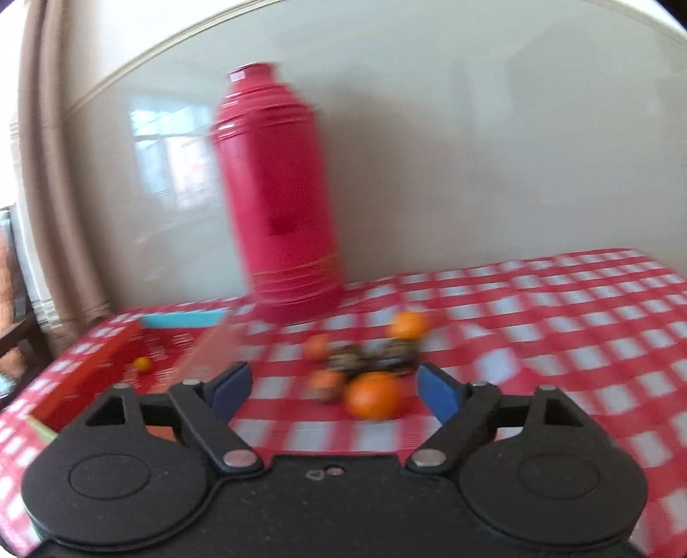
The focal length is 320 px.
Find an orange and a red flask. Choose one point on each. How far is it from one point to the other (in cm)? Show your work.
Orange: at (373, 396), depth ≈ 23.6 cm
Red flask: at (263, 130), depth ≈ 33.1 cm
Gap in the image plane ≈ 29.1 cm
Depth gap = 33.1 − 23.6 = 9.5 cm
Straight-line distance = √(gap in the image plane² + depth gap²) = √(29.1² + 9.5²) = 30.6 cm
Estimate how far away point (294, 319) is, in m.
0.43
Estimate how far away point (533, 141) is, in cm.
42.0
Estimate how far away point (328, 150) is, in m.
0.48
